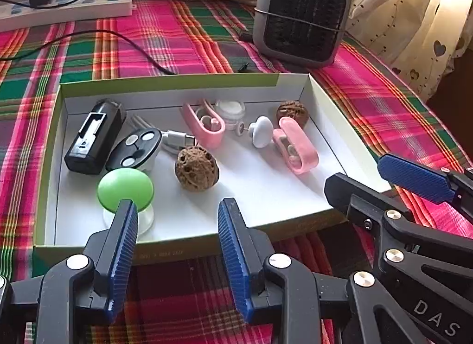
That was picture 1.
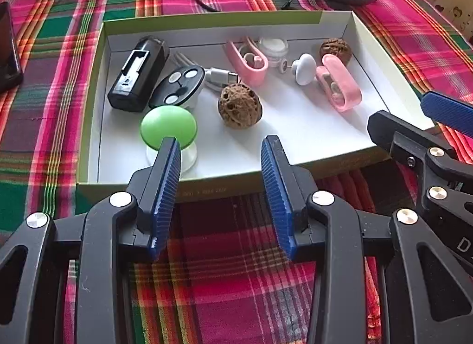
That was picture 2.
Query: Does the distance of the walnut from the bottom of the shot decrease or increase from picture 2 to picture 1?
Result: Decrease
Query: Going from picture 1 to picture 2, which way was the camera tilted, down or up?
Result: Down
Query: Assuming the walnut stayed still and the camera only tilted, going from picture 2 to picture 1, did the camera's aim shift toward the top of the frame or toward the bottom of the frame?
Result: Toward the top of the frame
